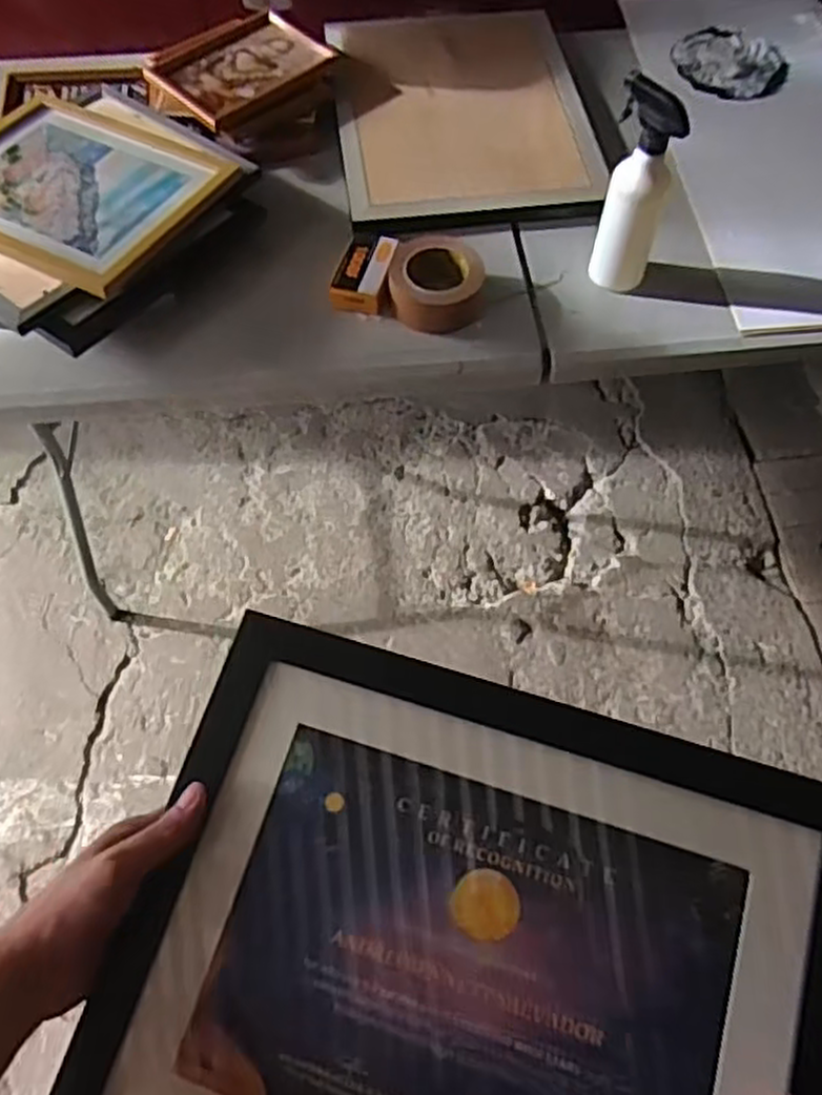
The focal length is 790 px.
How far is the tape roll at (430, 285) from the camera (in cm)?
97.8
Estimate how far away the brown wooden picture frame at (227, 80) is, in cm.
115.7
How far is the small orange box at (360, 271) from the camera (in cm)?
99.3
